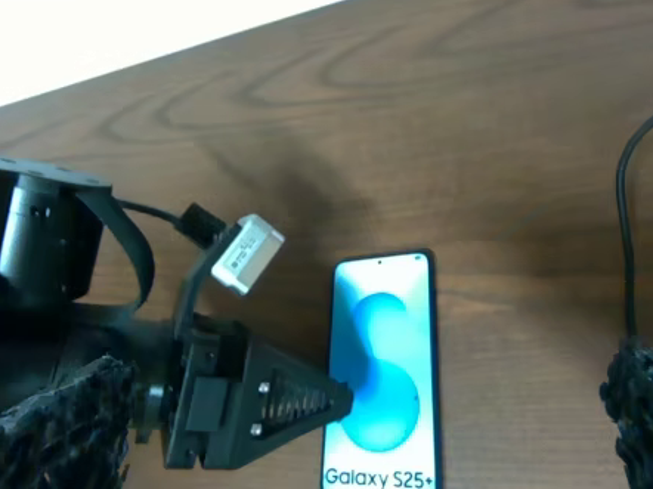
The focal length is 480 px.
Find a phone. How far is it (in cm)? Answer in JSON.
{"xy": [383, 442], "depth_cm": 29.6}
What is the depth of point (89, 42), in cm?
56.9
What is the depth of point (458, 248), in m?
0.341
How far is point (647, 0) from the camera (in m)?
0.376
